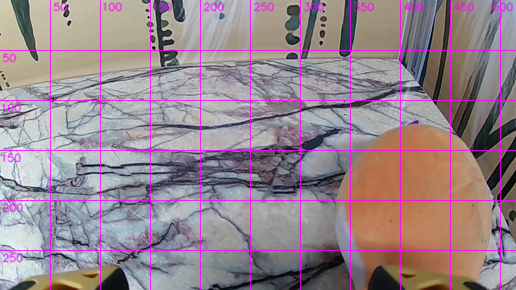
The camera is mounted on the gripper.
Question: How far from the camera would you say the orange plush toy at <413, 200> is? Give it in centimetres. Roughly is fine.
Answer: 13

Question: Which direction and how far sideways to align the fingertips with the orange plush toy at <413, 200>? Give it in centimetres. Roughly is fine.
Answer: right 8

